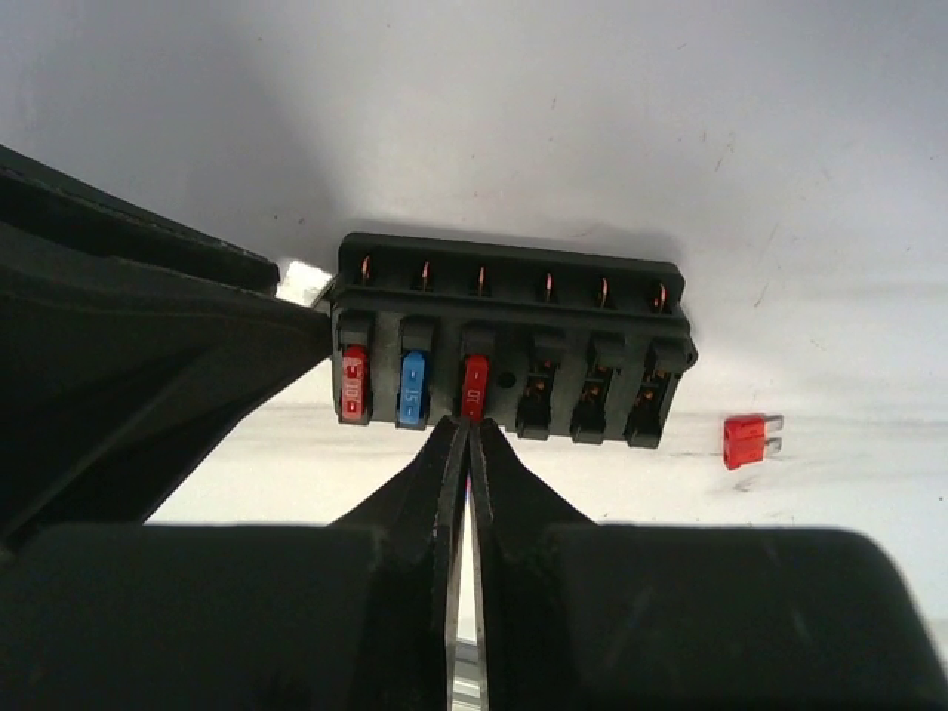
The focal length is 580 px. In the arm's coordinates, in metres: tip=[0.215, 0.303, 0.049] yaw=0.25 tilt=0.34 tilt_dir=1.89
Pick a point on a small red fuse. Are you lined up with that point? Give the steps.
Small red fuse: pixel (748, 443)
Spot straight below the gripper: (462, 368)
Gap right in the picture ≈ 0.093 m
Gap up in the picture ≈ -0.029 m
Picture right, in the arm's axes = (cos(yaw), sin(yaw)) = (cos(0.25), sin(0.25)) = (0.969, 0.247)
Picture up, in the arm's axes = (-sin(yaw), cos(yaw)) = (-0.247, 0.969)
Move = gap right * picture right + gap up * picture up = 0.093 * (0.969, 0.247) + (-0.029) * (-0.247, 0.969) = (0.097, -0.005) m
Target = tip + move = (0.215, 0.303) + (0.097, -0.005) = (0.312, 0.298) m
Distance to move = sqrt(0.097^2 + (-0.005)^2) = 0.097 m
Lined up (within 0.02 m)? 0.097 >= 0.02, so no
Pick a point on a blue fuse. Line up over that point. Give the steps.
Blue fuse: pixel (412, 366)
Spot straight below the gripper: (462, 368)
Gap right in the picture ≈ -0.009 m
Gap up in the picture ≈ 0.022 m
Picture right, in the arm's axes = (cos(yaw), sin(yaw)) = (cos(0.25), sin(0.25)) = (0.969, 0.247)
Picture up, in the arm's axes = (-sin(yaw), cos(yaw)) = (-0.247, 0.969)
Move = gap right * picture right + gap up * picture up = -0.009 * (0.969, 0.247) + 0.022 * (-0.247, 0.969) = (-0.014, 0.019) m
Target = tip + move = (0.215, 0.303) + (-0.014, 0.019) = (0.201, 0.322) m
Distance to move = sqrt((-0.014)^2 + 0.019^2) = 0.024 m
Lined up before moving (within 0.02 m)? 0.024 >= 0.02, so no
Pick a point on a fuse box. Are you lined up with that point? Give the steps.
Fuse box: pixel (544, 341)
Spot straight below the gripper: (462, 368)
Gap right in the picture ≈ 0.021 m
Gap up in the picture ≈ 0.026 m
Picture right, in the arm's axes = (cos(yaw), sin(yaw)) = (cos(0.25), sin(0.25)) = (0.969, 0.247)
Picture up, in the arm's axes = (-sin(yaw), cos(yaw)) = (-0.247, 0.969)
Move = gap right * picture right + gap up * picture up = 0.021 * (0.969, 0.247) + 0.026 * (-0.247, 0.969) = (0.014, 0.030) m
Target = tip + move = (0.215, 0.303) + (0.014, 0.030) = (0.229, 0.333) m
Distance to move = sqrt(0.014^2 + 0.030^2) = 0.033 m
Lined up (within 0.02 m)? 0.033 >= 0.02, so no
